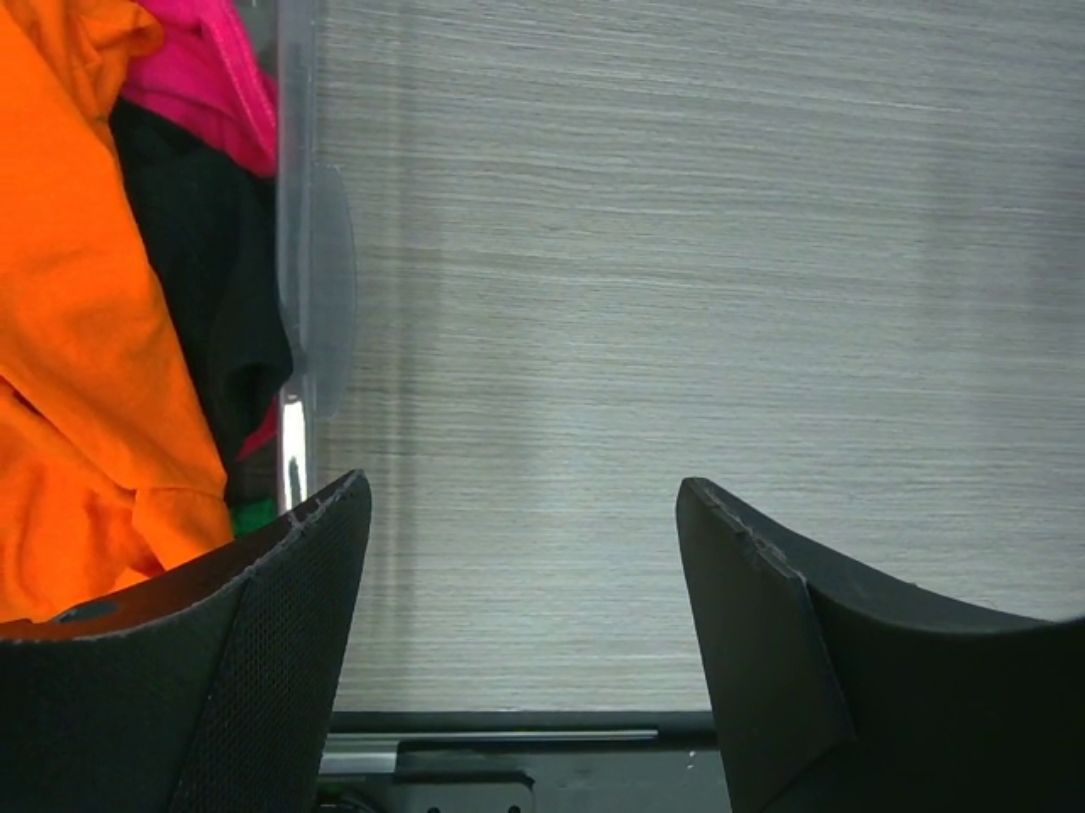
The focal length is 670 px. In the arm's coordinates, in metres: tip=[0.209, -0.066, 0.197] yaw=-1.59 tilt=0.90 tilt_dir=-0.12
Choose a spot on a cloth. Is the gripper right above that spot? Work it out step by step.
Cloth: pixel (111, 473)
Going straight down, the gripper lands at: (486, 453)
Error right in the picture ≈ -0.130 m
Error up in the picture ≈ -0.001 m
Picture right, in the arm's axes = (cos(yaw), sin(yaw)) = (cos(-1.59), sin(-1.59)) = (-0.019, -1.000)
Picture up, in the arm's axes = (-sin(yaw), cos(yaw)) = (1.000, -0.019)
Move = error right · picture right + error up · picture up = -0.130 · (-0.019, -1.000) + (-0.001) · (1.000, -0.019) = (0.001, 0.130) m
Target = tip + move = (0.209, -0.066) + (0.001, 0.130) = (0.210, 0.064) m
Length of the move = √(0.001² + 0.130²) = 0.130 m
Lined up (within 0.02 m)? 0.130 ≥ 0.02, so no
